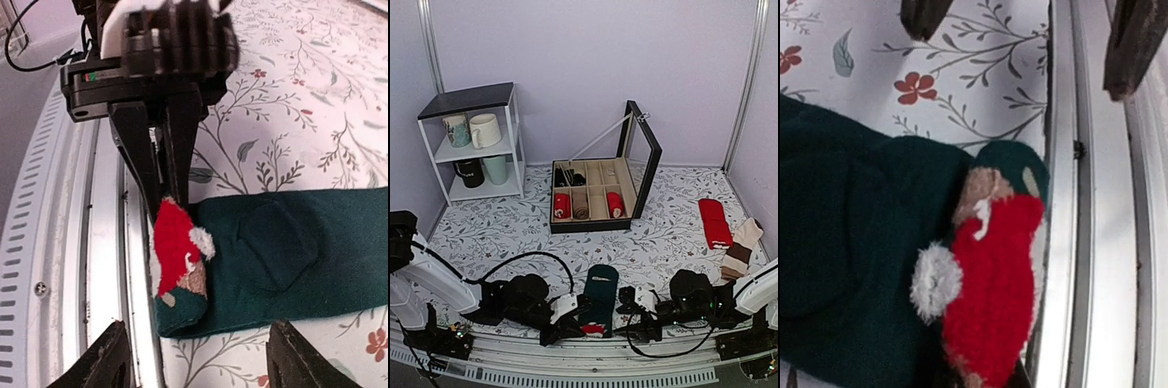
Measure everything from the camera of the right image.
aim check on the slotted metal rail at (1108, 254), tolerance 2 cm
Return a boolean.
False

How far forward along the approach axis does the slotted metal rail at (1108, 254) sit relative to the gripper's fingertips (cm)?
4.2 cm.

